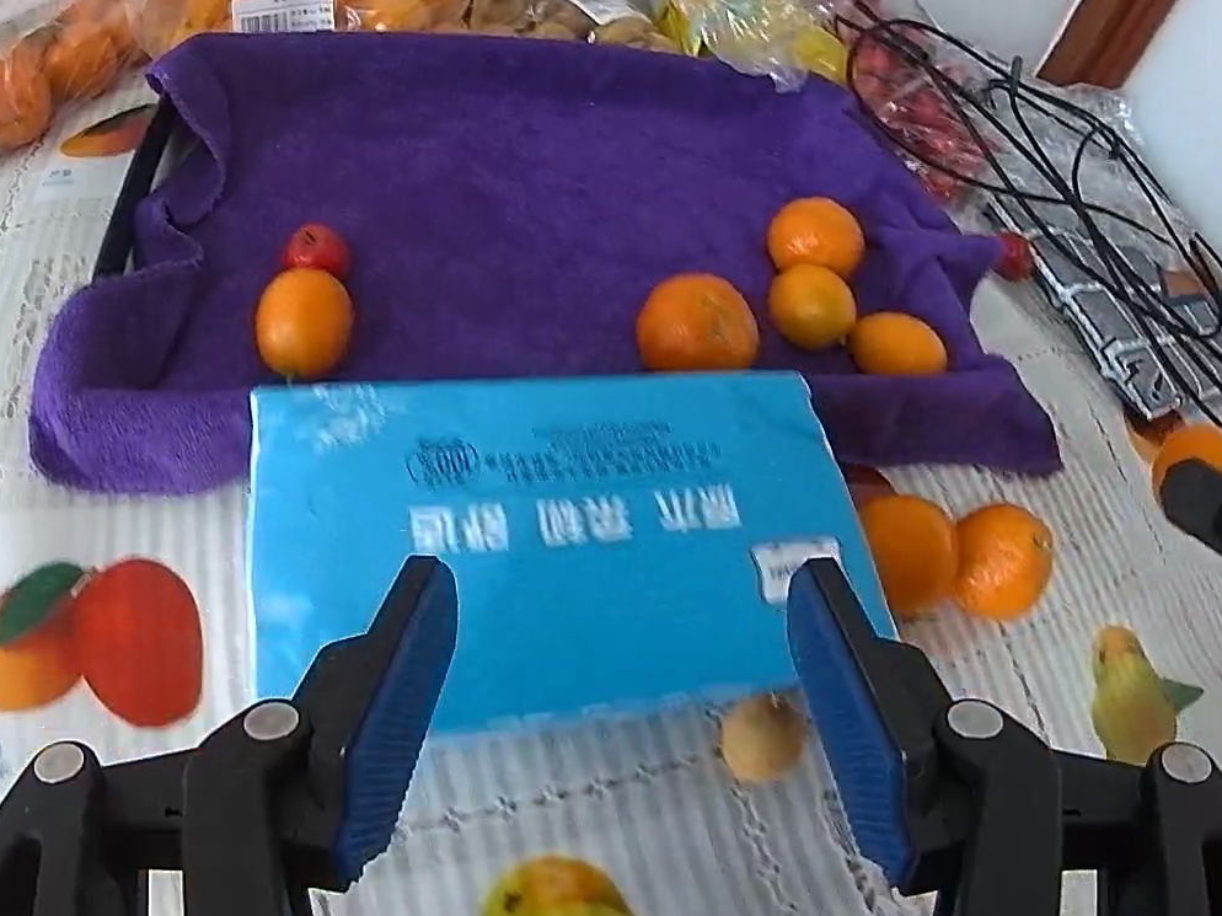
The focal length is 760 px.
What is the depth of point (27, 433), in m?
0.195
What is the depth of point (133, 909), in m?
0.056
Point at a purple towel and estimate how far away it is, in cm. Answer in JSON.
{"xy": [514, 191], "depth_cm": 31.5}
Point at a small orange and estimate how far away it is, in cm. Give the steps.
Pixel: (815, 230)
Edges: (767, 230), (864, 240)
Size in pixels = √((864 − 767)² + (240 − 230)²) = 98 px
Real size ≈ 4.2 cm
Depth = focal length × real size ÷ size in pixels = 760 × 4.2 ÷ 98 = 32.6 cm
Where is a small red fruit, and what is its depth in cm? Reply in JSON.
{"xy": [316, 246], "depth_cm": 24.5}
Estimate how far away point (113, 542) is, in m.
0.189
